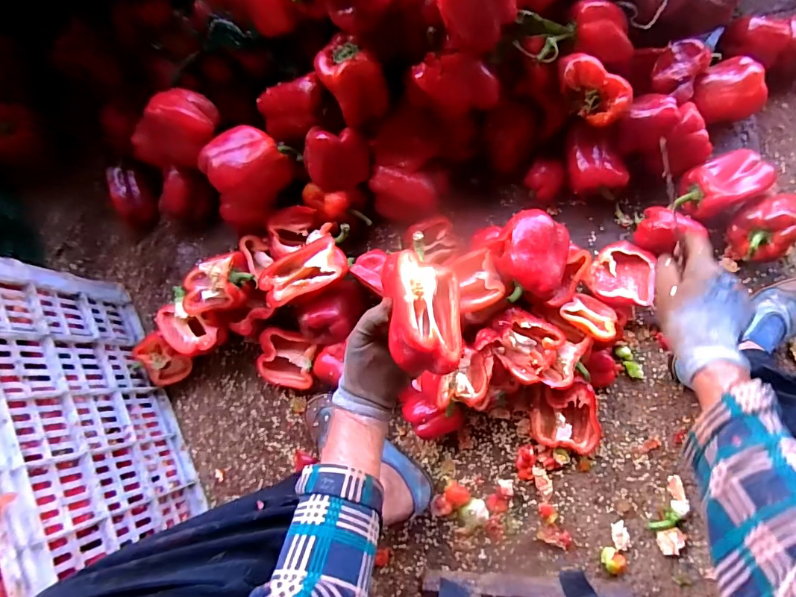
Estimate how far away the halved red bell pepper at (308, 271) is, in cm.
64.0
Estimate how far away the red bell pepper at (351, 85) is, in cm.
58.3
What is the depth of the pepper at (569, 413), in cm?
64.5
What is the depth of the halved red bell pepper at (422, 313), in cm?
43.6
